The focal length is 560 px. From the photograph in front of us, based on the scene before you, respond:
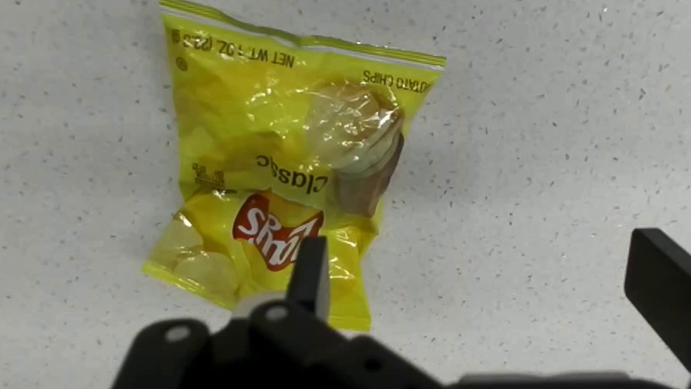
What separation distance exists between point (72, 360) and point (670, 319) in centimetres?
37.6

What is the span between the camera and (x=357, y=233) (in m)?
0.305

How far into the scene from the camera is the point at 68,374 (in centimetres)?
39.6

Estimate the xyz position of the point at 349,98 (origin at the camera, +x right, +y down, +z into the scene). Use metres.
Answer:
(0.002, -0.044, 0.259)

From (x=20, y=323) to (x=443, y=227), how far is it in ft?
0.913

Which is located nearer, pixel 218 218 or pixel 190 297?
pixel 218 218

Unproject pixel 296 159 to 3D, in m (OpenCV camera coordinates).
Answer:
(-0.023, -0.016, 0.268)

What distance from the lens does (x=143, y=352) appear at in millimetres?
105

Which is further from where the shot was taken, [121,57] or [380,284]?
[380,284]

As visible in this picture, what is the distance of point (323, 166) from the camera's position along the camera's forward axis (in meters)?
0.269

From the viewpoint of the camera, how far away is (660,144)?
0.974 ft

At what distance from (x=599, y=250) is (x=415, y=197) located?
12.0cm

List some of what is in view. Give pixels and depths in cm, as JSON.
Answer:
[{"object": "yellow chip bag", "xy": [285, 144], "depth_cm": 26.5}]

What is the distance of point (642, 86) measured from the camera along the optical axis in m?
0.280

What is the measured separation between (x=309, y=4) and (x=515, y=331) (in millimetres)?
250

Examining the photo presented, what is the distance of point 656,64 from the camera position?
0.899 feet

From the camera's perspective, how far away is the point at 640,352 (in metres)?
0.381
